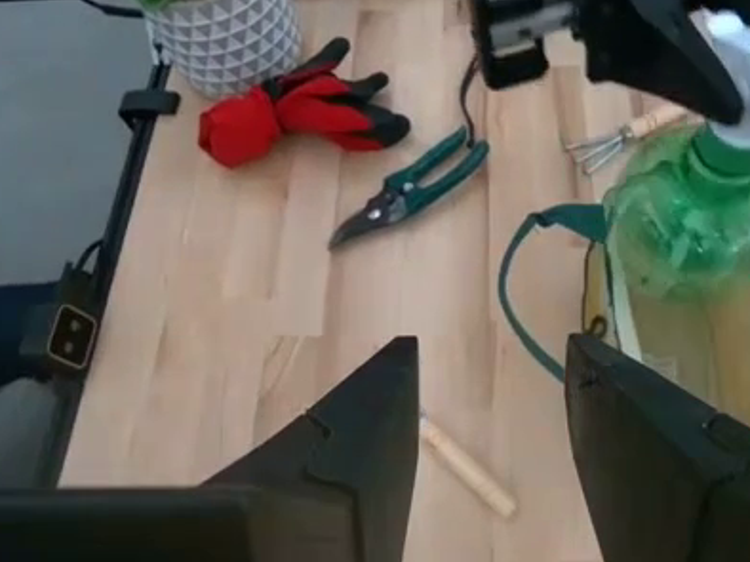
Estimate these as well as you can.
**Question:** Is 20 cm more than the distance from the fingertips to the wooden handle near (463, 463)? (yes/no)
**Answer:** No

